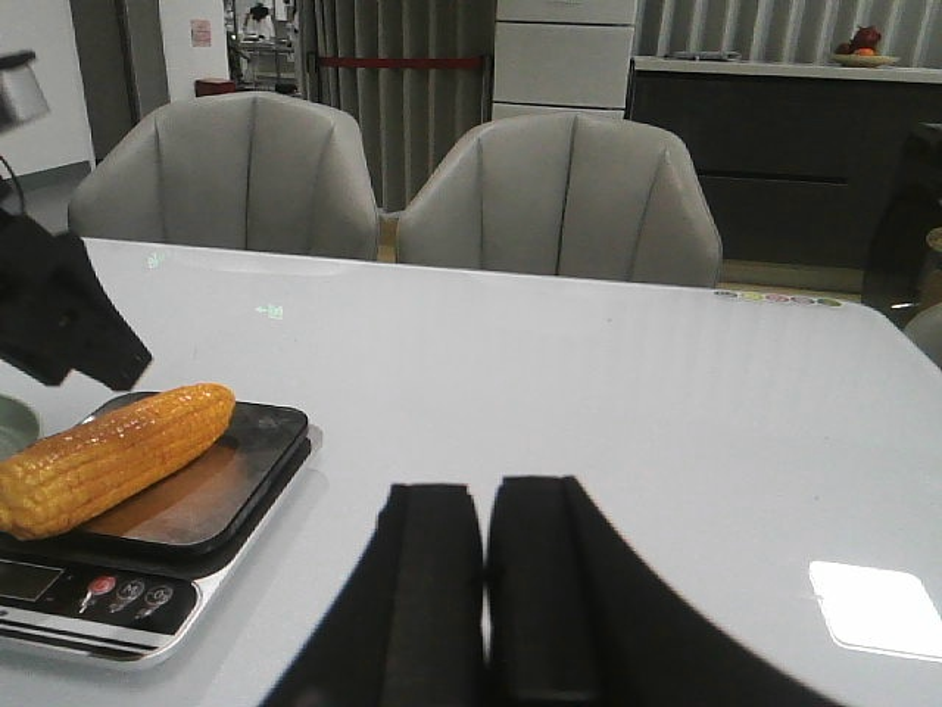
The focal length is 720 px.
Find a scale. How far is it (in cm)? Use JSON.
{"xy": [112, 589], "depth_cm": 33.9}
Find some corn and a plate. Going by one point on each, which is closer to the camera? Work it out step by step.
Corn: pixel (83, 470), depth ≈ 35.0 cm
Plate: pixel (848, 59), depth ≈ 300.9 cm
Comparison: 35.0 < 300.9
Closer: corn
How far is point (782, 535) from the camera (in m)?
0.433
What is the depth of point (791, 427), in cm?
55.3
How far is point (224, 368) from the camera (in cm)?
61.6
